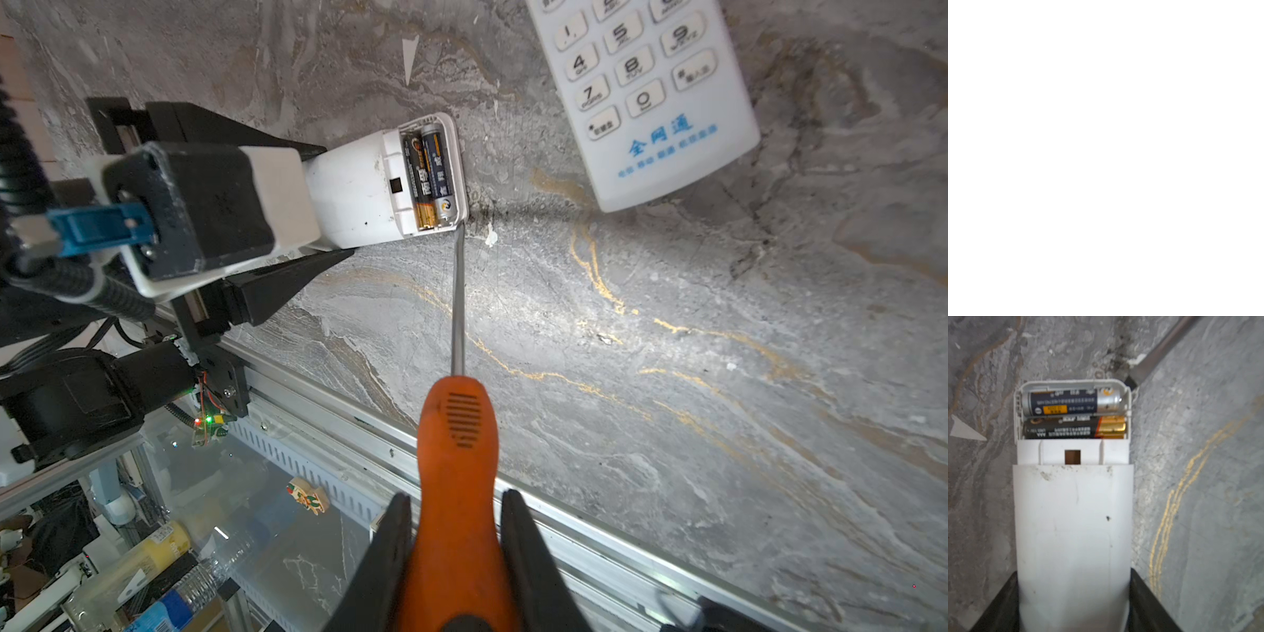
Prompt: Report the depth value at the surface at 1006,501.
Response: 85 millimetres

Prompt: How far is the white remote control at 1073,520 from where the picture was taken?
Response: 74 millimetres

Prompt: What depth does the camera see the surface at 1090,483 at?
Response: 75 millimetres

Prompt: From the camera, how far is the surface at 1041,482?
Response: 71 millimetres

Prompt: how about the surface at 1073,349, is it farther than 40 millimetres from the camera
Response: yes

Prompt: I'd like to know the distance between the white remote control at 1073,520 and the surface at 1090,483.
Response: 17 millimetres

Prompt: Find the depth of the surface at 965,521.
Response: 82 millimetres

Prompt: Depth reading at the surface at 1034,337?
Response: 82 millimetres

